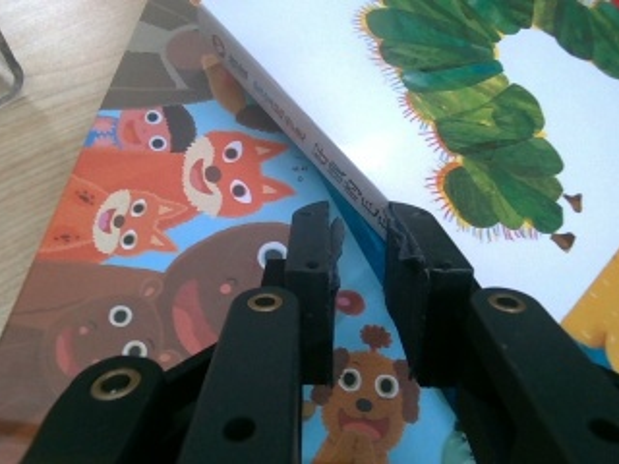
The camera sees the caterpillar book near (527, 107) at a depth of 12 cm.
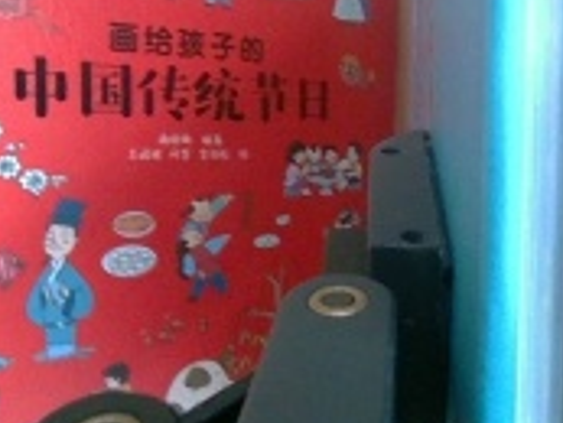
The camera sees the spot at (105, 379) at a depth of 24 cm.
